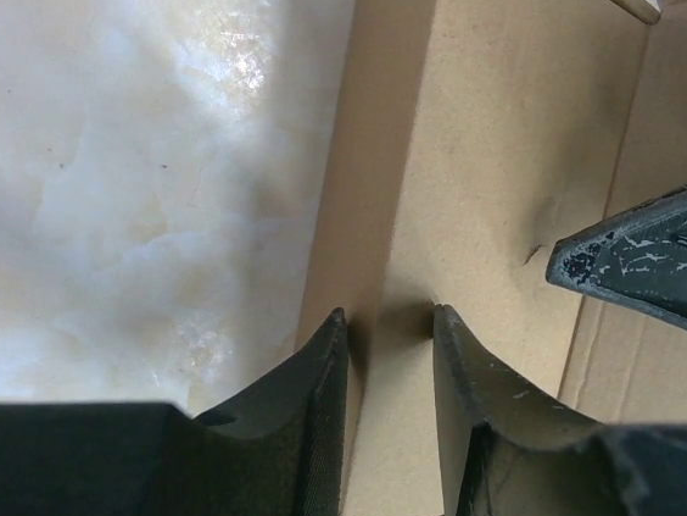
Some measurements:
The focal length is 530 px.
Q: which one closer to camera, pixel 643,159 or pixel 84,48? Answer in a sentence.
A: The nearer to the camera, of pixel 643,159 and pixel 84,48, is pixel 84,48.
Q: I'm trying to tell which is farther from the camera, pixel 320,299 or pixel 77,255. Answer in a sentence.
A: Out of pixel 320,299 and pixel 77,255, the one further from the camera is pixel 320,299.
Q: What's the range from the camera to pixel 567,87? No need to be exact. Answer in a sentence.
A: Seen from the camera, pixel 567,87 lies at a depth of 0.16m.
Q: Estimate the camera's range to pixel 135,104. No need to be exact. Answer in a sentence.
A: The image puts pixel 135,104 at a depth of 0.14m.
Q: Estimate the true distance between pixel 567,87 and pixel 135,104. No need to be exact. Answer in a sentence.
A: distance from pixel 567,87 to pixel 135,104 is roughly 0.13m
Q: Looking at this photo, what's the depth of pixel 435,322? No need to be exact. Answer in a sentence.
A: Pixel 435,322 is at a depth of 0.13m.
